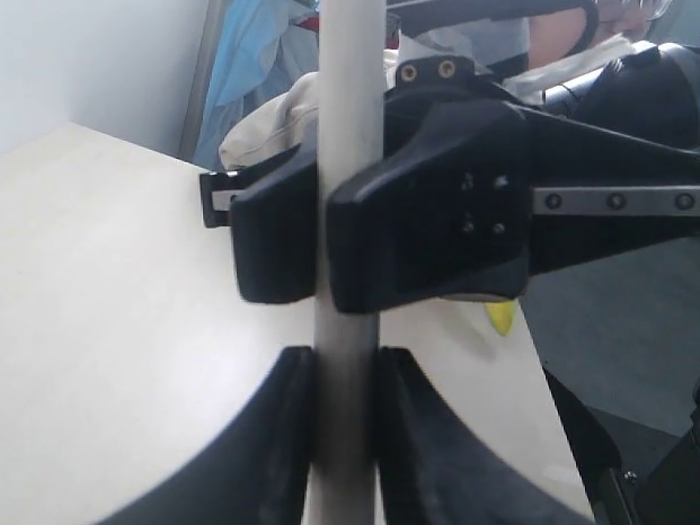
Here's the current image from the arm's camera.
Tell me the distance from the camera to point [320, 290]. [millimetres] Number only.

113

ok so point [205, 43] and point [595, 515], which one is further away from the camera in this shot

point [205, 43]

Point [632, 317] vs point [297, 208], which is nearer the lens?

point [297, 208]

How far away from the viewer does point [344, 154] sit? [millimetres] Number only.

107

Quick one: depth of point [325, 131]? [millimetres] Number only.

108

How far do you reckon point [320, 290] is from point [297, 208]? [millimetres] Number only.

17

